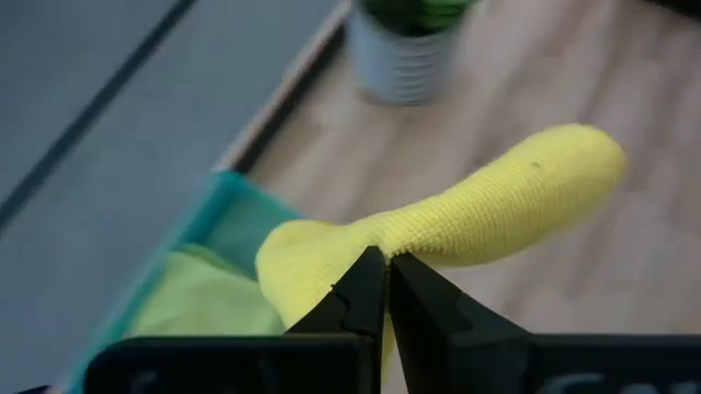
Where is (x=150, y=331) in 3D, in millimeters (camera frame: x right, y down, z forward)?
(-208, 134, 360)

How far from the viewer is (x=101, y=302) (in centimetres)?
124.0

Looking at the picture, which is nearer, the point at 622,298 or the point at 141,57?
the point at 622,298

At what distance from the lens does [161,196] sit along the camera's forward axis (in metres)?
1.331

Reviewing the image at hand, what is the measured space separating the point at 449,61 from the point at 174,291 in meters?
0.379

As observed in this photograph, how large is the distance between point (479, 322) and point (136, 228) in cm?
149.3

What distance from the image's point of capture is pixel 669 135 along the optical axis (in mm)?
438

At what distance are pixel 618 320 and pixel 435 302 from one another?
43.2cm

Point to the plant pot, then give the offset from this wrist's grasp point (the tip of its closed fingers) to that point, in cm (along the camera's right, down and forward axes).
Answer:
(405, 59), offset (4.4, -16.5, 25.8)

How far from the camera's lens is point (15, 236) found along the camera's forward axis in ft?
4.327

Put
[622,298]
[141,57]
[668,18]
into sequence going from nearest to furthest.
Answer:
1. [622,298]
2. [668,18]
3. [141,57]

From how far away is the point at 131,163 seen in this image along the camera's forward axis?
1372mm

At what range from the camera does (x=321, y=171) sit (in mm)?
445

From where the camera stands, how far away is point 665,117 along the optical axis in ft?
1.458

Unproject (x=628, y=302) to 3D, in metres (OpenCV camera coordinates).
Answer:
(0.304, 0.113, 0.389)

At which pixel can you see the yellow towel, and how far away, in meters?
[482, 213], 0.114 meters

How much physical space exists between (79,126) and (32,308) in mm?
706

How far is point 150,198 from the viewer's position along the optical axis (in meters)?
1.331

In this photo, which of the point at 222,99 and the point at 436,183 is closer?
the point at 436,183
